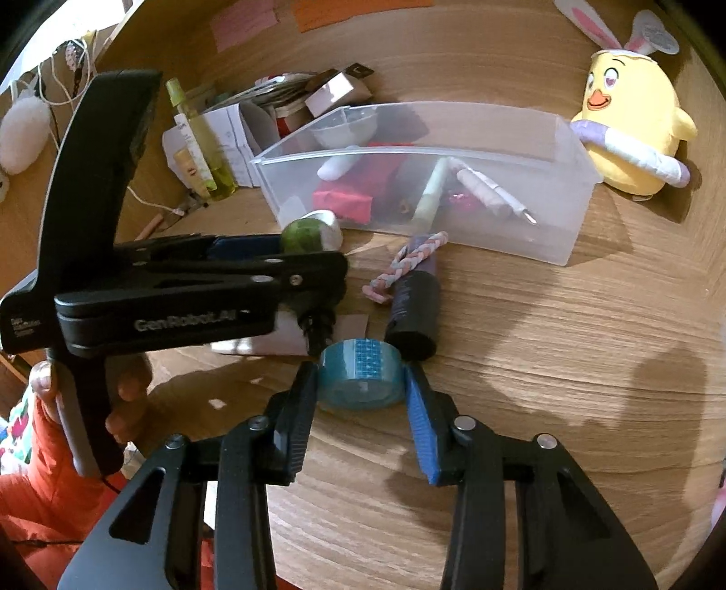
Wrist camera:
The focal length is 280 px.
Given the surface at x=395, y=538 and the surface at x=370, y=237, the farther one from the lens is the surface at x=370, y=237.
From where the picture was taken, the blue tape roll @ x=360, y=374 is about 0.106 metres away.
Of the surface at x=425, y=96 and the surface at x=589, y=302, the more remote from the camera is the surface at x=425, y=96.
From the lens, the surface at x=179, y=337 is about 0.077 metres away.
Of the surface at x=507, y=373 and the surface at x=370, y=491, the one sitting further away is the surface at x=507, y=373.
The estimated distance from the surface at x=425, y=96 to the blue tape roll @ x=360, y=374 is 0.403 metres.
The estimated distance from the surface at x=589, y=302 to the surface at x=507, y=373 is 0.082 metres.
